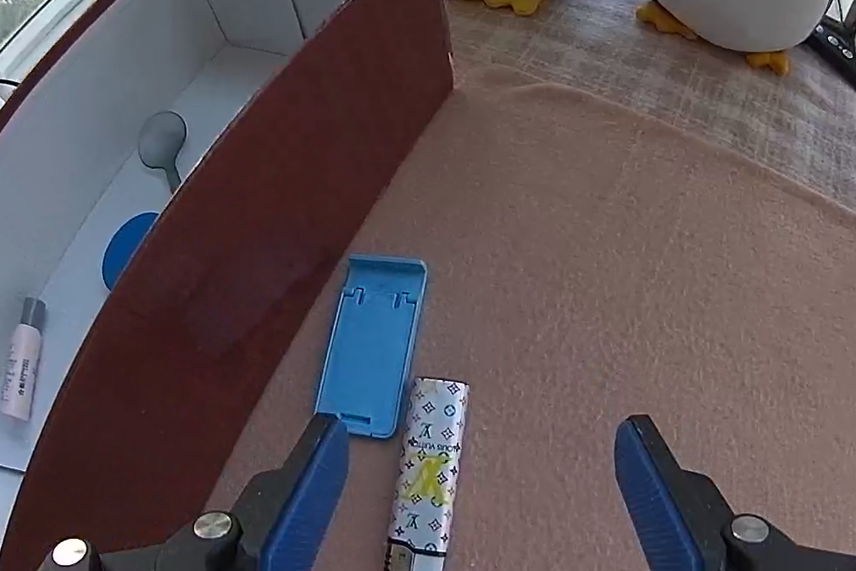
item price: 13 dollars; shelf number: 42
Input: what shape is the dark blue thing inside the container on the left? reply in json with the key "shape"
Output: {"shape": "round"}
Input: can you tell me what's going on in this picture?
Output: a gripper is held over a brownish-pink cloth with a light blue stand and a patterned lighter on it, next to a dark red-sided container holding a few small items.
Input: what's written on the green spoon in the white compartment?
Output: the spoon is grey, with no visible writing
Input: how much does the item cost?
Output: 13 dollars
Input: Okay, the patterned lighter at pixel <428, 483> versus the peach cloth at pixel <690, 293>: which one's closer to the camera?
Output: the patterned lighter
